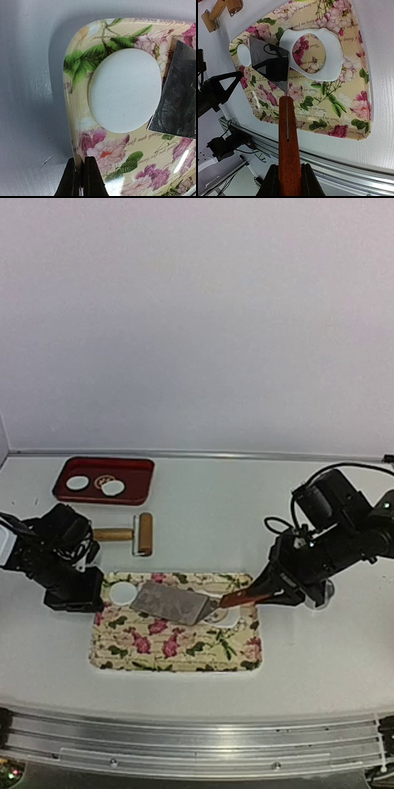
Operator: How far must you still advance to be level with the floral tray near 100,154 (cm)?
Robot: 0.9
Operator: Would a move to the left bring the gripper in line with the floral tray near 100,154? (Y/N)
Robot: N
